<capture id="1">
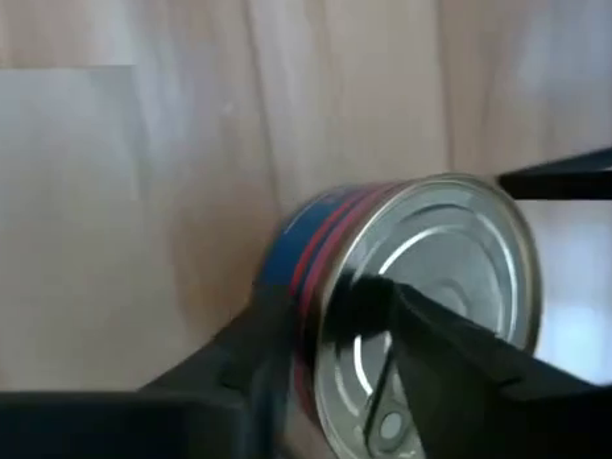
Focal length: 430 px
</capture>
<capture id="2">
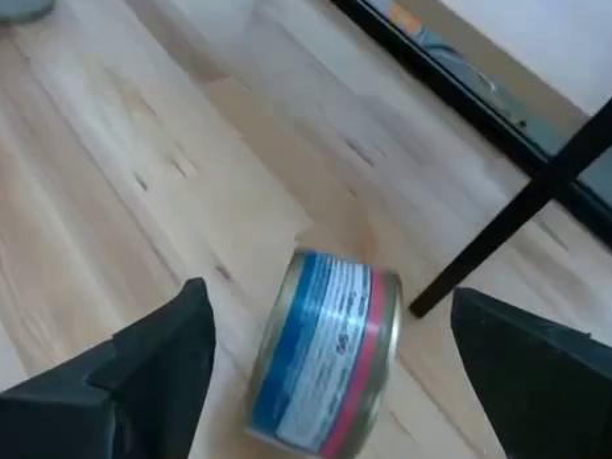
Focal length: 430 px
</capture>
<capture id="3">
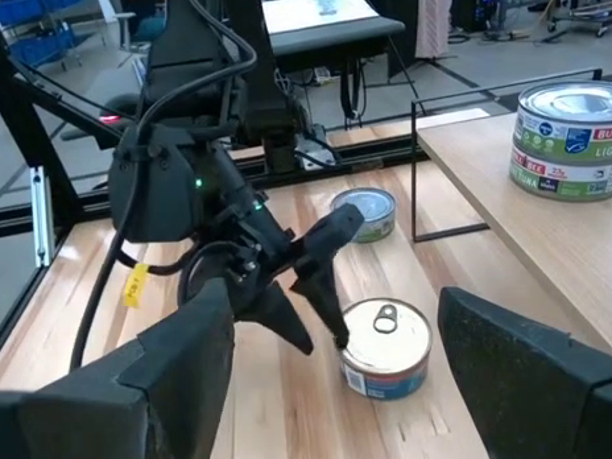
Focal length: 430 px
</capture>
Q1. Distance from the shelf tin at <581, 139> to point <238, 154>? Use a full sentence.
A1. A straight line from point <238, 154> to the shelf tin at <581, 139> would be 62.3 centimetres long.

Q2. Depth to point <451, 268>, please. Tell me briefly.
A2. By my estimate, point <451, 268> is 49.8 centimetres from the camera.

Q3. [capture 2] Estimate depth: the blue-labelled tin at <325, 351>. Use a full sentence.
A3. The range from the camera to the blue-labelled tin at <325, 351> is 14.1 centimetres.

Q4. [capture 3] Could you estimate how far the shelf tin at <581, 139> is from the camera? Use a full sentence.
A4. In camera coordinates, the shelf tin at <581, 139> has a depth of 29.4 centimetres.

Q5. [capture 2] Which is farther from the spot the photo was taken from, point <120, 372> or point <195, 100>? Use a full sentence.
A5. Of point <120, 372> and point <195, 100>, the one sitting further away is point <195, 100>.

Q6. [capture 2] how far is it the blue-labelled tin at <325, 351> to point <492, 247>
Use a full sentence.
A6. The actual distance between the blue-labelled tin at <325, 351> and point <492, 247> is close to 10.7 centimetres.

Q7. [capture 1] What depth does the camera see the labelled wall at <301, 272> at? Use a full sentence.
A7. The image puts the labelled wall at <301, 272> at a depth of 10.3 centimetres.

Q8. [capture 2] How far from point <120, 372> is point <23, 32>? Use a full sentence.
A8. A string stretched from point <23, 32> to point <120, 372> would measure 34.4 centimetres.

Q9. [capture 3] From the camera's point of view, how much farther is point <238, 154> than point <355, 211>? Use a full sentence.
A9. The depth offset of point <238, 154> relative to point <355, 211> is 48.2 centimetres.

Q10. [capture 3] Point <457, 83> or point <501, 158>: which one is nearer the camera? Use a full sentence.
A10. Of point <457, 83> and point <501, 158>, the camera is closer to point <501, 158>.

